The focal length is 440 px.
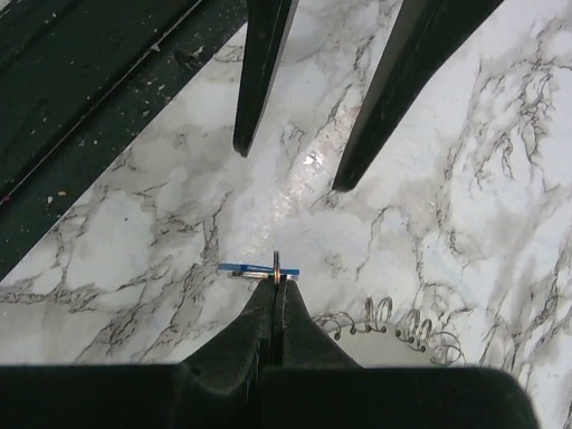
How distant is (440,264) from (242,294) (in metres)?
0.143

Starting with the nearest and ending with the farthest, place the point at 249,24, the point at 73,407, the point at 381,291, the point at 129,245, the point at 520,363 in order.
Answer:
the point at 73,407, the point at 249,24, the point at 129,245, the point at 381,291, the point at 520,363

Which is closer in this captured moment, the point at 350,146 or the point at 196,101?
the point at 350,146

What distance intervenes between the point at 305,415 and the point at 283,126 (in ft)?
0.847

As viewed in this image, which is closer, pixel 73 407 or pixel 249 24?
pixel 73 407

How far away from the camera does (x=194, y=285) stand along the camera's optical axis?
0.832ft

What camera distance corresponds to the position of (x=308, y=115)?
0.286 m

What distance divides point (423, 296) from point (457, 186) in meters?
0.085

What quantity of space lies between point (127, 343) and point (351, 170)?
0.582 feet

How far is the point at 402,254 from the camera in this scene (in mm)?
297

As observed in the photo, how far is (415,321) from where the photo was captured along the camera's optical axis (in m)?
0.295

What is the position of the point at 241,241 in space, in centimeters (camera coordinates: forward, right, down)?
(26.4, -2.6, 1.7)

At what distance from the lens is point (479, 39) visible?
335 millimetres

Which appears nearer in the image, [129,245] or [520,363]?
[129,245]

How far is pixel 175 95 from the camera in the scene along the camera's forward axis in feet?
0.872

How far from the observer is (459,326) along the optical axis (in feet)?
1.004

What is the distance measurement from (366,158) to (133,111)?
185 mm

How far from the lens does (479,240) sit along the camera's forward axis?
12.52 inches

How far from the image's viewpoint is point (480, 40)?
33.6cm

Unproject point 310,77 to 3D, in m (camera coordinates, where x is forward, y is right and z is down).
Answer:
(0.289, 0.016, -0.089)

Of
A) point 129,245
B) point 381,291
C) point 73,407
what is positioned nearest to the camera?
point 73,407

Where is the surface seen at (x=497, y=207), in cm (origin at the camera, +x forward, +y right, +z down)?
(32.6, 16.0, -0.5)

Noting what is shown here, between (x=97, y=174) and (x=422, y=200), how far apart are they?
210 millimetres
